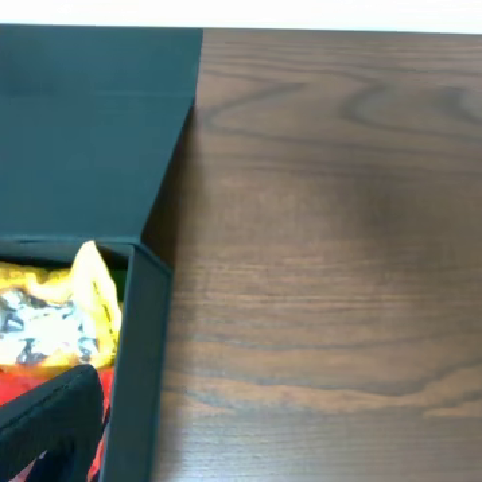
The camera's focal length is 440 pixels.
Q: So how far away from us is the yellow packet in this picture in inches? A rough figure will do.
A: 11
Q: is the box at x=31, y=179 on the gripper's right side
A: No.
Q: Relative to where the hand is now, is the yellow packet left or right?
A: left
Q: distance from camera to the box in inches? A rough figure will do.
A: 12
